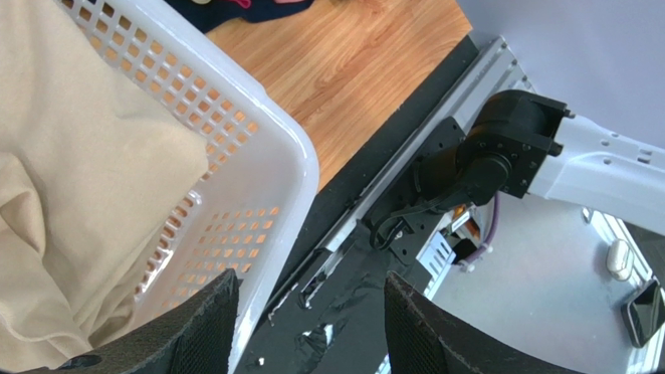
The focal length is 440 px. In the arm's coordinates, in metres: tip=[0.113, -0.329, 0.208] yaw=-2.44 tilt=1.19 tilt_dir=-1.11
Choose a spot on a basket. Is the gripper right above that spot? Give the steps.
Basket: at (271, 142)
Spot straight below the gripper: (165, 307)
Error right in the image ~ 0.035 m
Error up in the image ~ 0.103 m
Image right, in the arm's axes = (cos(yaw), sin(yaw)) = (cos(-2.44), sin(-2.44)) = (-0.764, -0.645)
Image up, in the arm's axes = (-sin(yaw), cos(yaw)) = (0.645, -0.764)
Move = error right * image right + error up * image up = 0.035 * (-0.764, -0.645) + 0.103 * (0.645, -0.764) = (0.040, -0.101) m
New position = tip + move = (0.113, -0.329) + (0.040, -0.101) = (0.153, -0.430) m
Length of the move = sqrt(0.040**2 + (-0.101)**2) = 0.109 m
Lined up (within 0.02 m)? 0.109 >= 0.02, so no
